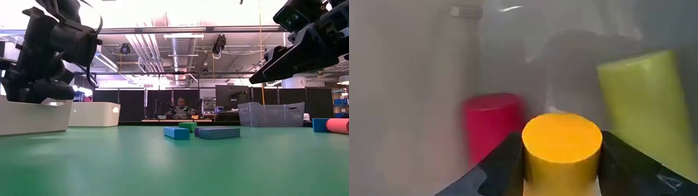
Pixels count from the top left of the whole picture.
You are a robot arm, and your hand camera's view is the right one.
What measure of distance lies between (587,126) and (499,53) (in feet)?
0.236

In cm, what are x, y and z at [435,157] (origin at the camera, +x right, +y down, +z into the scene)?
(-4.7, 3.2, 14.5)

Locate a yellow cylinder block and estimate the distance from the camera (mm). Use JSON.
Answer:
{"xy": [561, 161], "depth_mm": 83}

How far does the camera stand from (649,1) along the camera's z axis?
110 mm

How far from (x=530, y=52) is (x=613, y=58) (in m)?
0.042

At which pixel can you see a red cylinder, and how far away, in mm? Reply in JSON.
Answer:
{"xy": [490, 129], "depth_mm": 128}

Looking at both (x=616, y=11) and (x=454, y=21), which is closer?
(x=616, y=11)

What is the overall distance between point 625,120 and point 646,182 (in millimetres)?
50

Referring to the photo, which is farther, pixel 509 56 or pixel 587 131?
pixel 509 56

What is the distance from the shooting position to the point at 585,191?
9.1 cm

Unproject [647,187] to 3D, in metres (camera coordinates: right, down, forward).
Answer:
(0.030, 0.021, 0.063)

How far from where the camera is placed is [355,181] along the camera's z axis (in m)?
0.122

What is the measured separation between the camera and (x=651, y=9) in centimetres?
11.0

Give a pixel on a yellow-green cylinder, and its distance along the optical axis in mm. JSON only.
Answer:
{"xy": [650, 105], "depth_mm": 105}

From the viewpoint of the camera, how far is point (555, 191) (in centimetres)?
8.9

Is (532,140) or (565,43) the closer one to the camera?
(532,140)

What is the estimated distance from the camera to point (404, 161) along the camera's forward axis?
139 mm

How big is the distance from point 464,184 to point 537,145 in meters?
0.030

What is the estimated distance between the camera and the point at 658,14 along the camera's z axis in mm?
110

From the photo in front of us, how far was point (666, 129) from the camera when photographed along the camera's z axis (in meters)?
0.105
